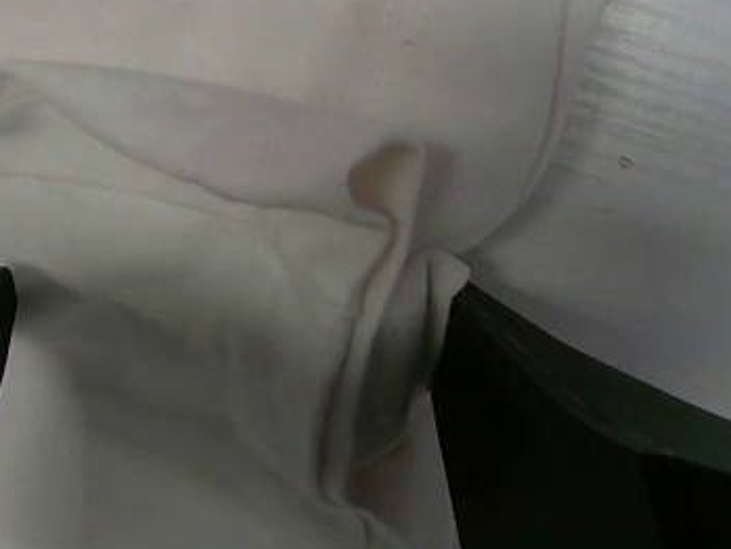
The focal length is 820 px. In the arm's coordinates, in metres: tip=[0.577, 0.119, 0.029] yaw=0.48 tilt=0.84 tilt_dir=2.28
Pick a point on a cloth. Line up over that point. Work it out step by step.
Cloth: at (210, 61)
Where the gripper would land: (215, 290)
Gap right in the picture: about -0.002 m
Gap up in the picture: about 0.042 m
Picture right, in the arm's axes = (cos(yaw), sin(yaw)) = (cos(0.48), sin(0.48)) = (0.887, 0.462)
Picture up, in the arm's axes = (-sin(yaw), cos(yaw)) = (-0.462, 0.887)
Move = gap right * picture right + gap up * picture up = -0.002 * (0.887, 0.462) + 0.042 * (-0.462, 0.887) = (-0.021, 0.036) m
Goal = tip + move = (0.577, 0.119) + (-0.021, 0.036) = (0.556, 0.155) m
Distance to move = sqrt((-0.021)^2 + 0.036^2) = 0.042 m
Already lined up (within 0.02 m)? 0.042 >= 0.02, so no
